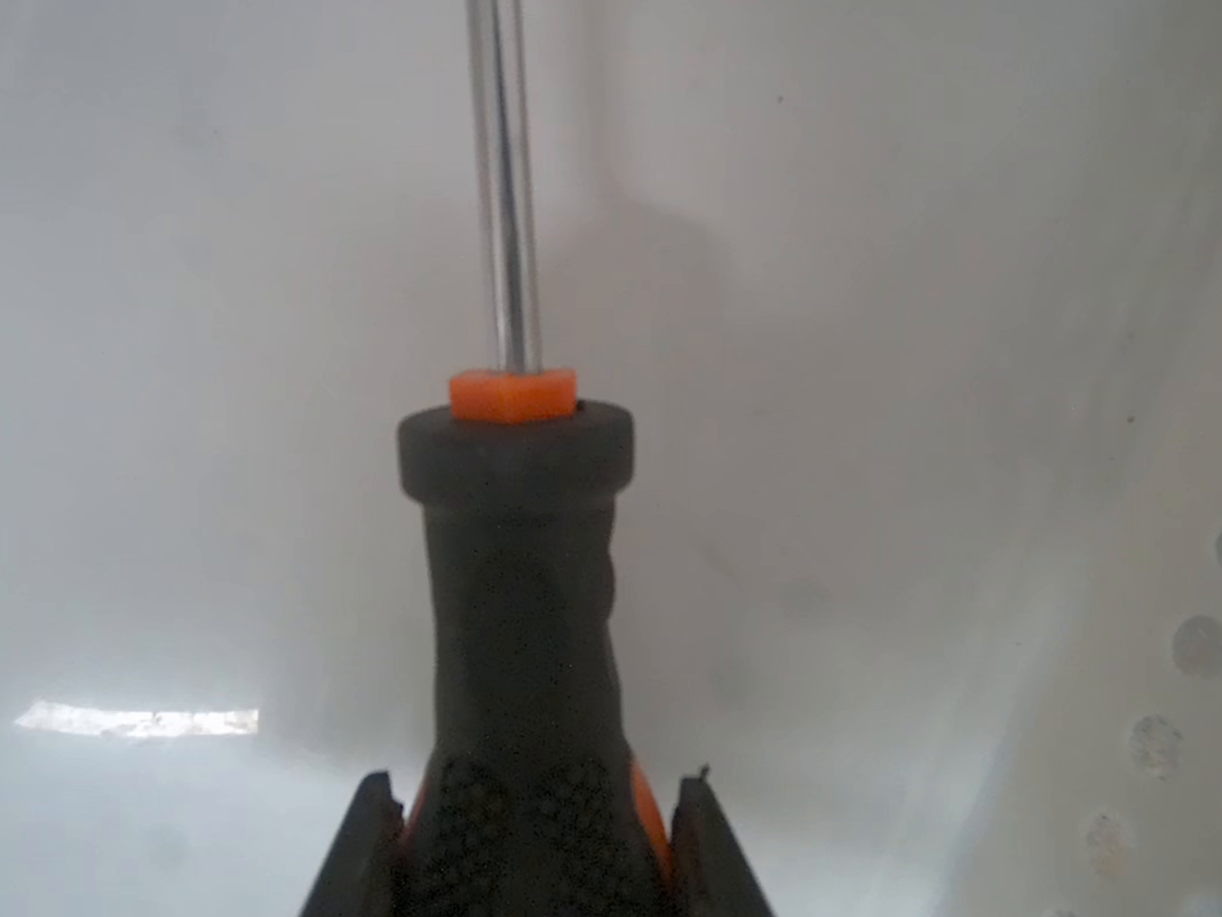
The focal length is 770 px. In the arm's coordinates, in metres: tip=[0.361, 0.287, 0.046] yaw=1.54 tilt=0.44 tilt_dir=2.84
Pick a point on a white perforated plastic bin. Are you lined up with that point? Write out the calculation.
White perforated plastic bin: at (1121, 17)
Where the gripper would land: (632, 802)
Error right in the picture ≈ 0.074 m
Error up in the picture ≈ 0.097 m
Picture right, in the arm's axes = (cos(yaw), sin(yaw)) = (cos(1.54), sin(1.54)) = (0.031, 1.000)
Picture up, in the arm's axes = (-sin(yaw), cos(yaw)) = (-1.000, 0.031)
Move = error right · picture right + error up · picture up = 0.074 · (0.031, 1.000) + 0.097 · (-1.000, 0.031) = (-0.095, 0.077) m
Goal = tip + move = (0.361, 0.287) + (-0.095, 0.077) = (0.266, 0.364) m
Length of the move = √((-0.095)² + 0.077²) = 0.122 m
Lined up (within 0.02 m)? 0.122 ≥ 0.02, so no
